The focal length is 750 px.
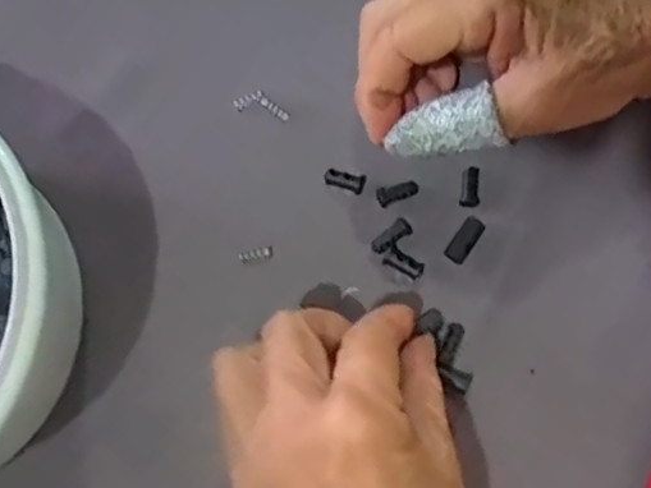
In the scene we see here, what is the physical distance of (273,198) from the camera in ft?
1.07

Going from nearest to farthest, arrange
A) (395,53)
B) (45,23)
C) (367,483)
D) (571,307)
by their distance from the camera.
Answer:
(367,483), (395,53), (571,307), (45,23)

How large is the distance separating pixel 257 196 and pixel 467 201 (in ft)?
0.29

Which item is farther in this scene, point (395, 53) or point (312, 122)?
point (312, 122)

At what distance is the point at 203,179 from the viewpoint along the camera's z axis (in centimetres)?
33.1

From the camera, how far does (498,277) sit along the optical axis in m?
0.31

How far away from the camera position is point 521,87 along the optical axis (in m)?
0.27

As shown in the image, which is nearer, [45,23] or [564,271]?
[564,271]

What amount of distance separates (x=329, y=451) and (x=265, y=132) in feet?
0.50

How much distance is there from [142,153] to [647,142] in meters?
0.21

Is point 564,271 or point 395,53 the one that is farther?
point 564,271

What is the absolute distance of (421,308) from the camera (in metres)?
0.31

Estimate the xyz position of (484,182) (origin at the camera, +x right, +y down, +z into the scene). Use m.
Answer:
(0.067, -0.026, 0.317)

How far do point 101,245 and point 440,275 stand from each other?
14.4 cm

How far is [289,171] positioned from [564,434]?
15.8 cm

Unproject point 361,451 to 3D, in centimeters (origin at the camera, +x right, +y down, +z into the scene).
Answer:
(1.1, 6.2, 22.6)

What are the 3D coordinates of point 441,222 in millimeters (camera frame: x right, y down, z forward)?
(49, -9, 316)

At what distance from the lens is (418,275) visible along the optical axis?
312 mm

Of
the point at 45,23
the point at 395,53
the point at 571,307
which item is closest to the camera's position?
the point at 395,53

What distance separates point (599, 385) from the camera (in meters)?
0.30

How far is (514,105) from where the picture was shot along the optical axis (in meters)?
0.27

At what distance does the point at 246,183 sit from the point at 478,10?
123 millimetres

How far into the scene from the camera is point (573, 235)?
308 mm
